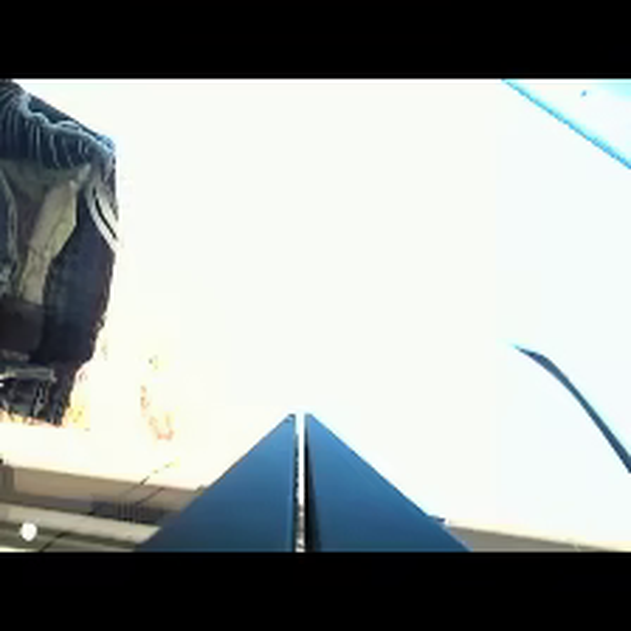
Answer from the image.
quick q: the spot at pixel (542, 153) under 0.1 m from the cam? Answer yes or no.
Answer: No
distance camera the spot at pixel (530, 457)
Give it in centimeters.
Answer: Approximately 33 cm.
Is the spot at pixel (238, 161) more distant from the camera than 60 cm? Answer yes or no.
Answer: No
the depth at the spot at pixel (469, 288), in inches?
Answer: Maybe 13 in.
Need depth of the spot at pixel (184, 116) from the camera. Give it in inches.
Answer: The camera is 13 in from the spot at pixel (184, 116).
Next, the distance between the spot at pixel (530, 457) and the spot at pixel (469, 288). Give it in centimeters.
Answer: Close to 9 cm.
